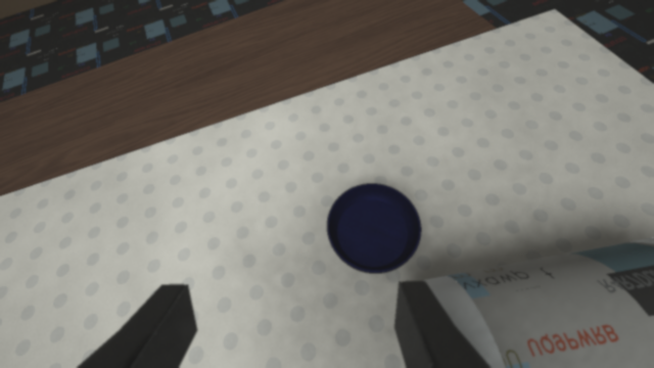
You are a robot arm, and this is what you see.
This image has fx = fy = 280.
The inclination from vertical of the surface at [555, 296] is 61 degrees.
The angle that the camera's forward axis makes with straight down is 28 degrees.
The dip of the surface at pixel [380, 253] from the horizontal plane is 0 degrees.
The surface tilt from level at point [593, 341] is 3 degrees.
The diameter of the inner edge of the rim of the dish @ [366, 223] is 0.052 metres.
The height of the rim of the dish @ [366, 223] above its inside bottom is 0.012 metres.
